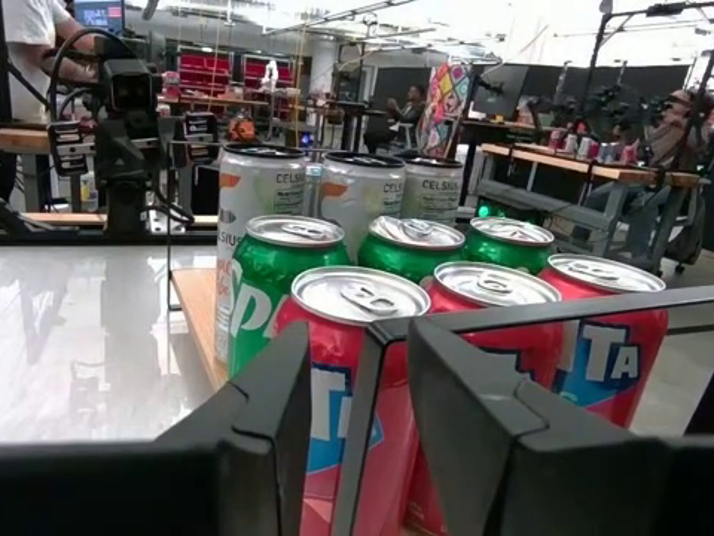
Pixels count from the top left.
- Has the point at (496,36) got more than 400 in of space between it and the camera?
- no
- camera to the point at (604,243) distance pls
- It's about 4.279 m away.
